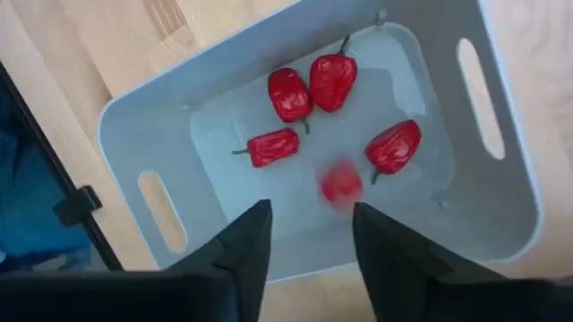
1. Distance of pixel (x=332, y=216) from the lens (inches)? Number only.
8.9
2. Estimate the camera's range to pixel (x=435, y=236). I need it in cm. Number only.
15.9
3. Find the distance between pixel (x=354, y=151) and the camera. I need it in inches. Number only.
8.4
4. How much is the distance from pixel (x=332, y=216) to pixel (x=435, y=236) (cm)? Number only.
8.2
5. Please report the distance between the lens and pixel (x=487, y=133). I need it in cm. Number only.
19.2
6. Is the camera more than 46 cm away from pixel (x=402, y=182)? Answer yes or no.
no
